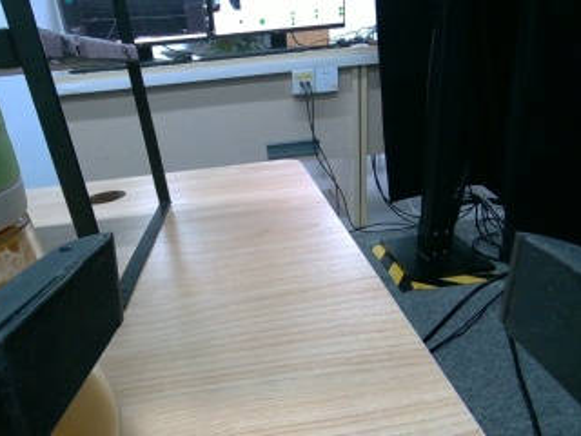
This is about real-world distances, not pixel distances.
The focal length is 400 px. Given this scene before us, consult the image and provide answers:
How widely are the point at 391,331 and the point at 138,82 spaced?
273 millimetres

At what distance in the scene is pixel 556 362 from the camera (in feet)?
0.254

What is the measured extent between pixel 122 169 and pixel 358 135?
83.1 cm

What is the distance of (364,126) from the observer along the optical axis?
137.2 cm

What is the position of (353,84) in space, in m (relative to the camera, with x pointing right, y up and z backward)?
(0.206, 0.444, -1.322)

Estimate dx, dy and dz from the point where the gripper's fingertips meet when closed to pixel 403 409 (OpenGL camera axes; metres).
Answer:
(0.036, -0.062, -0.031)

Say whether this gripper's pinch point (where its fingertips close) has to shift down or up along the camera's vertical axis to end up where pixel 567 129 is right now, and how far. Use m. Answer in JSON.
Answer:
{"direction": "up", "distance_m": 0.216}

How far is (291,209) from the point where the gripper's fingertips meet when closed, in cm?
24.3

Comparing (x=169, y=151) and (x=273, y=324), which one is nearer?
(x=273, y=324)

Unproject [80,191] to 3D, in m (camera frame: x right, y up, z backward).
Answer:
(-0.095, 0.012, -0.174)

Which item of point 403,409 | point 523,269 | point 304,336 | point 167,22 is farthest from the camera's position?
point 167,22

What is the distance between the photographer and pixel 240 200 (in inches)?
15.60

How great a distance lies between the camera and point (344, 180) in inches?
57.14

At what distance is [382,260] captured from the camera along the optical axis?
1.346 metres

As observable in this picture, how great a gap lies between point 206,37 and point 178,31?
4.14 inches

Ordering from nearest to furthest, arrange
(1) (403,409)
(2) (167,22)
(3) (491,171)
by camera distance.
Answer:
(1) (403,409) < (3) (491,171) < (2) (167,22)

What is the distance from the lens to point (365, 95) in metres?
1.335

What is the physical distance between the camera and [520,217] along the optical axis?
1110 millimetres

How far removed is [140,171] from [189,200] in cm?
104.5

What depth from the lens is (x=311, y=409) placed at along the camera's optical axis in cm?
14.7

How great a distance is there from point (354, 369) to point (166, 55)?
5.300 feet

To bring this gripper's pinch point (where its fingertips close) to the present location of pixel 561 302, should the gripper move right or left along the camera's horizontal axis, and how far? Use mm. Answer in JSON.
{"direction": "right", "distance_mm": 46}

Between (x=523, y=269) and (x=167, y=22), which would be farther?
(x=167, y=22)

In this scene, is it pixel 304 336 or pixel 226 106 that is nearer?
pixel 304 336

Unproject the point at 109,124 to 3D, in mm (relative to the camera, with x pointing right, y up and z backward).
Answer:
(-611, 316, -1307)

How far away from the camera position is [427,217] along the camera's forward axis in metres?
1.183

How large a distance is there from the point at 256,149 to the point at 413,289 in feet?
2.238
